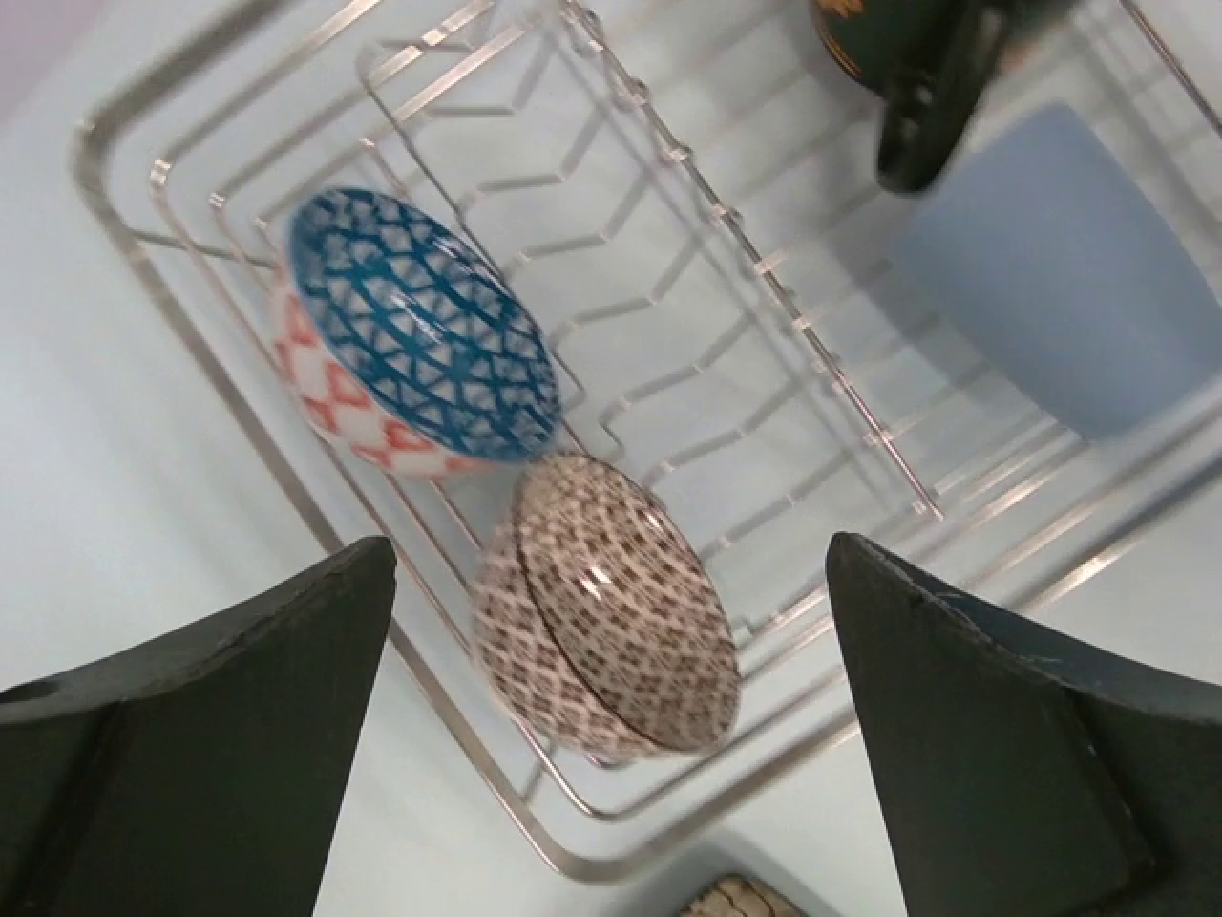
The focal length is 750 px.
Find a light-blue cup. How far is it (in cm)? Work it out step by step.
Location: (1037, 247)
Edge pixels: (961, 166), (1189, 394)
Span in the image = √((1189 − 961)² + (394 − 166)²) = 322 px
Actual span ≈ 10.8 cm
Depth = focal length × actual span / span in the image = 750 × 10.8 / 322 = 25.2 cm
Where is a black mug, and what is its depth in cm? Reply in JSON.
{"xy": [867, 39], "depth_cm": 28.9}
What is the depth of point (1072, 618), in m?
0.34
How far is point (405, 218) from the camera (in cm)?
29.2
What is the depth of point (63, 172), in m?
0.35
